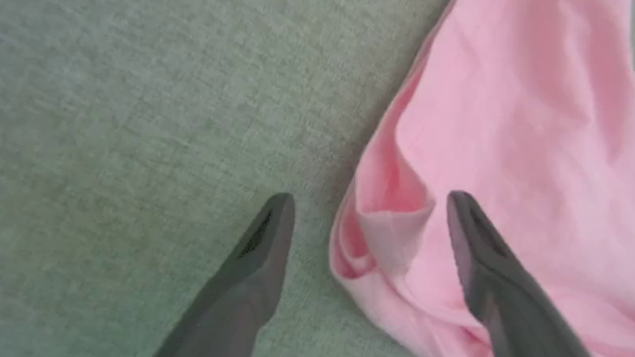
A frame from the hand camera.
pixel (587, 42) range from camera: 154 mm
pixel (51, 314)–pixel (22, 250) distance: 19 mm
distance camera to pixel (392, 49): 134 mm
pixel (226, 72) z-depth: 116 mm
pixel (51, 314) range from camera: 109 mm
pixel (226, 72) to pixel (79, 126) dist: 40 mm
pixel (22, 250) distance to camera: 105 mm
depth at pixel (34, 151): 103 mm
